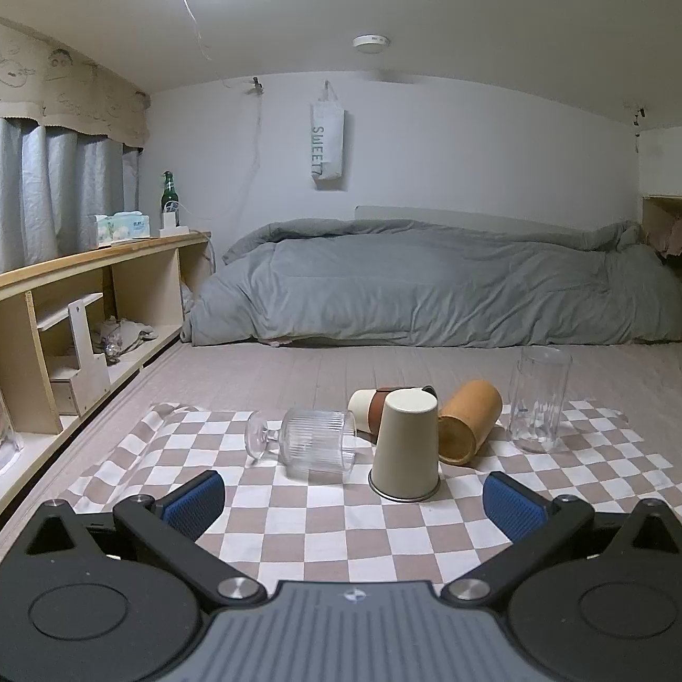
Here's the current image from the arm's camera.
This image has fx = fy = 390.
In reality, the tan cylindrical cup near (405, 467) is 2.5 inches wide.
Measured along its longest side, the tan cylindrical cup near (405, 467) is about 4.7 inches.
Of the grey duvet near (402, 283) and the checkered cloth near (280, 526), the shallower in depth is the checkered cloth.
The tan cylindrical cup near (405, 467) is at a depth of 15.6 inches.
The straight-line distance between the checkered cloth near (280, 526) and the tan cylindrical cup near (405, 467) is 5.5 inches.
